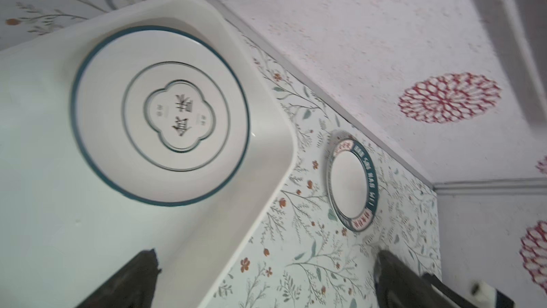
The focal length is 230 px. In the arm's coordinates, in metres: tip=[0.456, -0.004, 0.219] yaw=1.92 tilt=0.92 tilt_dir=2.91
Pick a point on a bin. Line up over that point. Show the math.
Bin: at (19, 212)
Going straight down, the gripper lands at: (152, 222)
Gap right in the picture ≈ -0.110 m
Gap up in the picture ≈ 0.014 m
Picture right, in the arm's axes = (cos(yaw), sin(yaw)) = (cos(1.92), sin(1.92)) = (-0.342, 0.940)
Picture up, in the arm's axes = (-sin(yaw), cos(yaw)) = (-0.940, -0.342)
Move = gap right * picture right + gap up * picture up = -0.110 * (-0.342, 0.940) + 0.014 * (-0.940, -0.342) = (0.024, -0.108) m
Goal = tip + move = (0.456, -0.004) + (0.024, -0.108) = (0.480, -0.112) m
Length of the move = sqrt(0.024^2 + (-0.108)^2) = 0.111 m
Lined up to begin with (within 0.02 m)? 0.111 >= 0.02, so no
